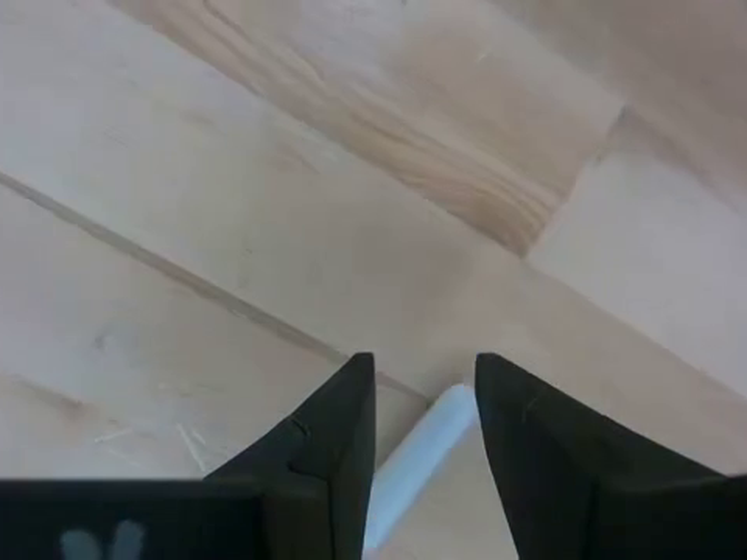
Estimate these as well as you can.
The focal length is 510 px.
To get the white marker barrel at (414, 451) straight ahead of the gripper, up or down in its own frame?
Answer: down
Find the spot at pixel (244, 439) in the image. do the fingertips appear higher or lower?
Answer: higher
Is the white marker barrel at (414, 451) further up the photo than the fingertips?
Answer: no
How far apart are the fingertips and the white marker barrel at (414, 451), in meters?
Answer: ~0.036 meters
